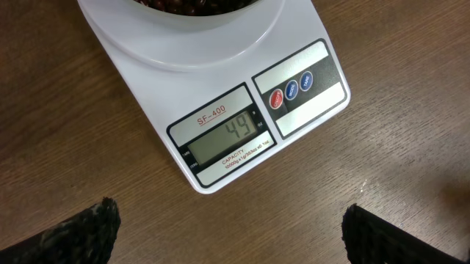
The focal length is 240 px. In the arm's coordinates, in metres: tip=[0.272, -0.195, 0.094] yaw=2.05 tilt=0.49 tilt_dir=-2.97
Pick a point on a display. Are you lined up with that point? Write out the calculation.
Display: at (236, 130)
Going straight down, the gripper lands at: (216, 177)
Error right in the picture ≈ 0.015 m
Error up in the picture ≈ 0.036 m
Picture right, in the arm's axes = (cos(yaw), sin(yaw)) = (cos(2.05), sin(2.05)) = (-0.461, 0.887)
Picture up, in the arm's axes = (-sin(yaw), cos(yaw)) = (-0.887, -0.461)
Move = error right × picture right + error up × picture up = 0.015 × (-0.461, 0.887) + 0.036 × (-0.887, -0.461) = (-0.039, -0.003) m
New position = tip + move = (0.272, -0.195) + (-0.039, -0.003) = (0.233, -0.198) m
Distance to move = √((-0.039)² + (-0.003)²) = 0.039 m
Lined up (within 0.02 m)? 0.039 ≥ 0.02, so no
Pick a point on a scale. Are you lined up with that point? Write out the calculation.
Scale: at (237, 84)
Going straight down, the gripper lands at: (216, 177)
Error right in the picture ≈ 0.015 m
Error up in the picture ≈ 0.070 m
Picture right, in the arm's axes = (cos(yaw), sin(yaw)) = (cos(2.05), sin(2.05)) = (-0.461, 0.887)
Picture up, in the arm's axes = (-sin(yaw), cos(yaw)) = (-0.887, -0.461)
Move = error right × picture right + error up × picture up = 0.015 × (-0.461, 0.887) + 0.070 × (-0.887, -0.461) = (-0.069, -0.019) m
New position = tip + move = (0.272, -0.195) + (-0.069, -0.019) = (0.203, -0.214) m
Distance to move = √((-0.069)² + (-0.019)²) = 0.072 m
Lined up (within 0.02 m)? 0.072 ≥ 0.02, so no
